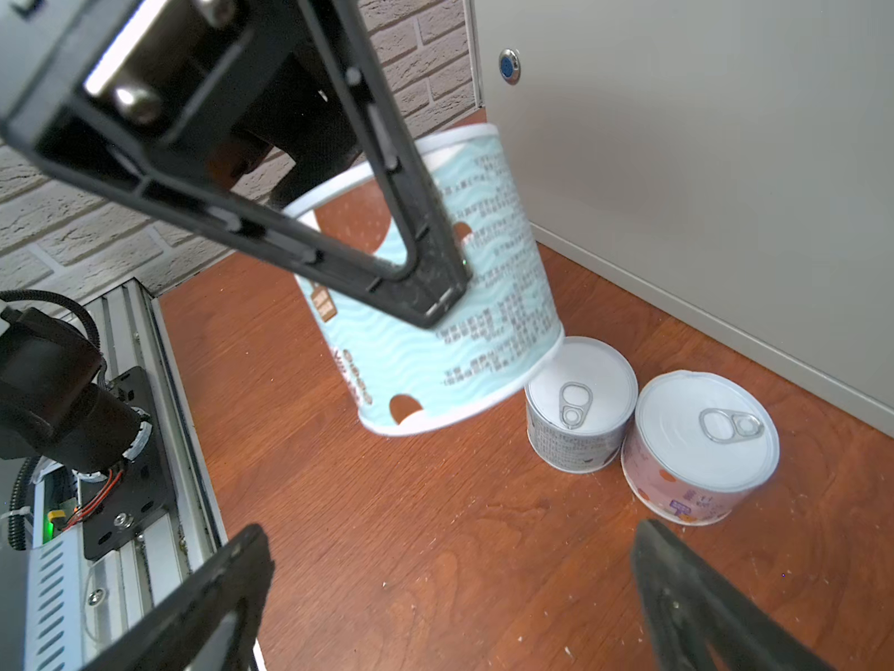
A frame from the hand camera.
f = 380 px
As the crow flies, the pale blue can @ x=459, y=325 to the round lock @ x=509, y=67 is 34.2 centimetres.
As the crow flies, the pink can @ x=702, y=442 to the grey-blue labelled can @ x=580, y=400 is 7.2 centimetres.
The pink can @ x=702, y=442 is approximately 9.4 centimetres in width.
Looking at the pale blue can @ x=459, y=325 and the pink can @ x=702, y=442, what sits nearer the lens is the pale blue can.
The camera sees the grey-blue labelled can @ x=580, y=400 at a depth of 25.5 centimetres.
